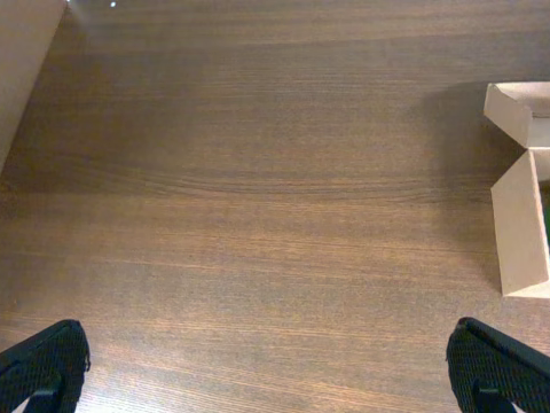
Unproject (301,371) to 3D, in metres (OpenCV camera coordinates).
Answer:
(0.031, 0.188, 0.423)

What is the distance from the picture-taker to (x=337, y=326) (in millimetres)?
434

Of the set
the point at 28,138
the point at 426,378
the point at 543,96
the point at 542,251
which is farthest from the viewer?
the point at 28,138

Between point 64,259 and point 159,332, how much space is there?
184 mm

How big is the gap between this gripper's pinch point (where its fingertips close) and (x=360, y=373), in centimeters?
36.5

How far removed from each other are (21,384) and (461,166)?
508 mm

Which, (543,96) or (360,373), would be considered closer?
(360,373)

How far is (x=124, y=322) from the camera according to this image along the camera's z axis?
1.568 feet

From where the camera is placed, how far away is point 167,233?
20.24 inches

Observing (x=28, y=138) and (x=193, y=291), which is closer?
(x=193, y=291)

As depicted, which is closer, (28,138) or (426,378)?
(426,378)

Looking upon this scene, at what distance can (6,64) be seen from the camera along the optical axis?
2.004 feet

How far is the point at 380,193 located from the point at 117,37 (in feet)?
1.80

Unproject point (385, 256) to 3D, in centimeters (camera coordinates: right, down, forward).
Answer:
(13.5, 6.1, 45.4)

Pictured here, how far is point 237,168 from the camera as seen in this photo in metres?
0.53

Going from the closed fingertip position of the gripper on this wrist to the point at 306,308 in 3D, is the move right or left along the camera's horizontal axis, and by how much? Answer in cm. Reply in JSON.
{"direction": "right", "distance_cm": 3.9}

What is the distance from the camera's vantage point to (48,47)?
0.70m

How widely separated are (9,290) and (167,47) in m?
0.46

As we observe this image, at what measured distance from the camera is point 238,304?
46.3 cm

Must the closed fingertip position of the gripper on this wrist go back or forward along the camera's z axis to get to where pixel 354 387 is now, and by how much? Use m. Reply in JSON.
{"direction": "forward", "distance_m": 0.314}

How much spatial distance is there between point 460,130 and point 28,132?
681 millimetres

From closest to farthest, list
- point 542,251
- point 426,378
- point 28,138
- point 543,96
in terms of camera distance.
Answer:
point 542,251 → point 426,378 → point 543,96 → point 28,138

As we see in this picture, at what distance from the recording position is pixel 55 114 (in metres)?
0.63

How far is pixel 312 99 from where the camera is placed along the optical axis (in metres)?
0.56

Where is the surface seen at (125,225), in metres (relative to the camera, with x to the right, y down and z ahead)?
(-0.213, 0.027, 0.530)

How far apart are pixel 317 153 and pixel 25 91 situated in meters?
0.53

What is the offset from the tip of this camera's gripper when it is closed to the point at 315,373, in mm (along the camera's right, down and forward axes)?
(47, 155, 325)
